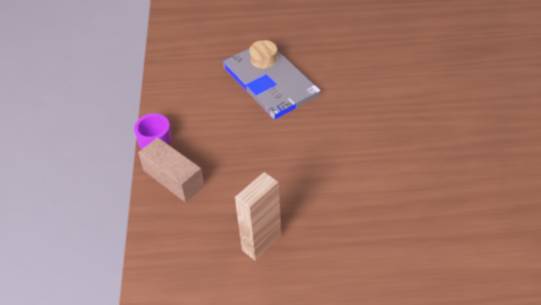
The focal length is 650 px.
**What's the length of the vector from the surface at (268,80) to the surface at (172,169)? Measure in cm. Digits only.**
22

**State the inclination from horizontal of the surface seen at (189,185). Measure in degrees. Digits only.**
90

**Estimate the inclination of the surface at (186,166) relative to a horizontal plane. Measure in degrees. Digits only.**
0

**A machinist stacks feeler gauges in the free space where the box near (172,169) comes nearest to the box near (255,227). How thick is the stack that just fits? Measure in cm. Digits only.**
10

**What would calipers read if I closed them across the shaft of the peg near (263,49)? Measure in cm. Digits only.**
4

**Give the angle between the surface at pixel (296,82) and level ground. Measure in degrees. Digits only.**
0

